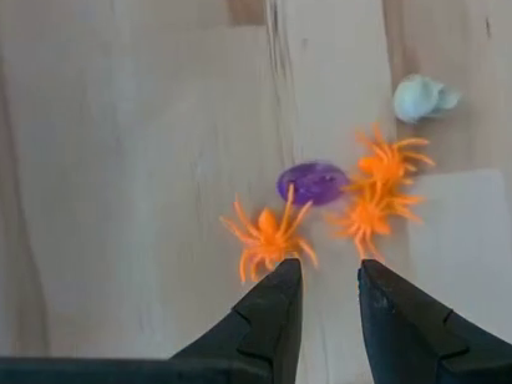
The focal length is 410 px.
Does the ray from the fingers go within 4 centimetres of the little orange spider at <272, 242>? (Y/N)
Y.

Report the distance the little orange spider at <272, 242> lies ahead of the fingertips along the gripper's heading. Spell it out.
Three centimetres.

